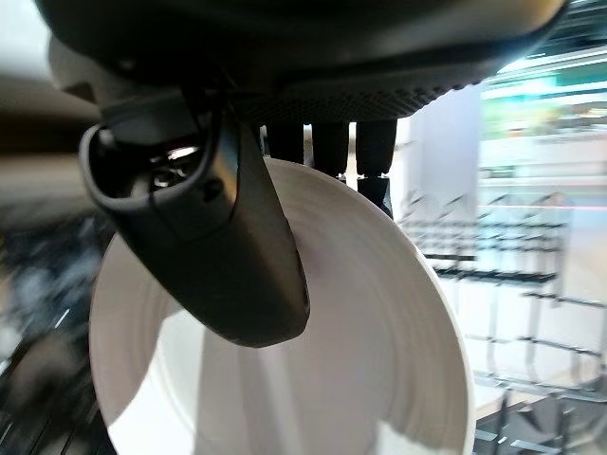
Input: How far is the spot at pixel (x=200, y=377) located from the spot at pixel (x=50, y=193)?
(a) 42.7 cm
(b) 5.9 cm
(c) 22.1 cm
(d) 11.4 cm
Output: (d)
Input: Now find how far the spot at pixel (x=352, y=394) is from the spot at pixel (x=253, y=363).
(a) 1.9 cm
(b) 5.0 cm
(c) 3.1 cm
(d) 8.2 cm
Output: (b)
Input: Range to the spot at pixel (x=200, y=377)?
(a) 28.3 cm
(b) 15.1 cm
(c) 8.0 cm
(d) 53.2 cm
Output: (b)
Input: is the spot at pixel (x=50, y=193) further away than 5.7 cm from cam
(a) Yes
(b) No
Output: (a)
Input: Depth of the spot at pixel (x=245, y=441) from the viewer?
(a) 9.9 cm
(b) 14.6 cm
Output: (b)
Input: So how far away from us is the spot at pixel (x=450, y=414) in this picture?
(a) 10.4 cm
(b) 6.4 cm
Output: (a)
